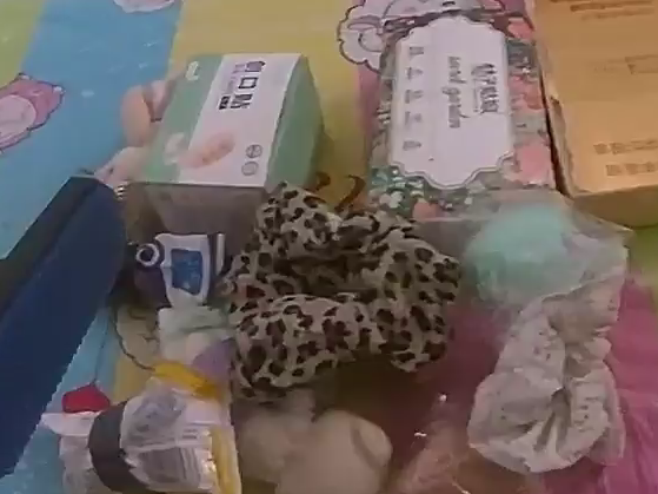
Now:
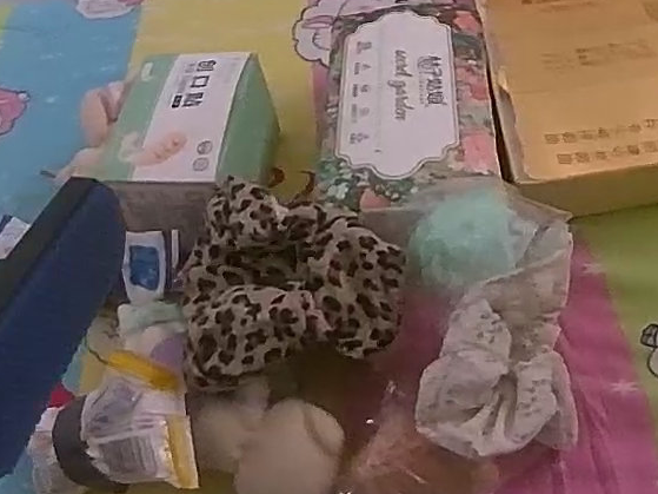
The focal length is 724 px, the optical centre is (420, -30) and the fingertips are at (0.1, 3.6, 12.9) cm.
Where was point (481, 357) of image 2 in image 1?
[537, 373]
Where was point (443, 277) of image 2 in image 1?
[499, 292]
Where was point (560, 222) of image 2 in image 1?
[618, 237]
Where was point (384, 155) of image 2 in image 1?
[438, 163]
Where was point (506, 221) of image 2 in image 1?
[564, 235]
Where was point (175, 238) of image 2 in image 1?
[221, 243]
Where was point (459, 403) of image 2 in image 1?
[512, 419]
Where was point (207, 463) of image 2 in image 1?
[249, 474]
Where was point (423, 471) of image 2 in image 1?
[470, 485]
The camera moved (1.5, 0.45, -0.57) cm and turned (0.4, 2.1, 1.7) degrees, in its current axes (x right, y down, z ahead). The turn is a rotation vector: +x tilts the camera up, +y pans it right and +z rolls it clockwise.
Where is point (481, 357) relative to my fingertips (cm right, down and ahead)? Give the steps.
In image 1: (537, 373)
Lens distortion: too large to triangulate
Estimated depth ≈ 22.6 cm
Right of the camera ≈ 2.1 cm
Down from the camera ≈ 13.5 cm
From the fingertips = (right, down, depth) − fingertips = (2.1, 13.5, 22.6) − (0.1, 3.6, 12.9) = (2.0, 9.9, 9.7) cm
Between the fingers? no
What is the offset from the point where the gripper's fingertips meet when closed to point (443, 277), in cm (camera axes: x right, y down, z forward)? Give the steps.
In image 1: (499, 292)
Lens distortion: too large to triangulate
Estimated depth ≈ 25.2 cm
Right of the camera ≈ 0.9 cm
Down from the camera ≈ 11.4 cm
From the fingertips = (right, down, depth) − fingertips = (0.9, 11.4, 25.2) − (0.1, 3.6, 12.9) = (0.8, 7.8, 12.3) cm
Between the fingers? no
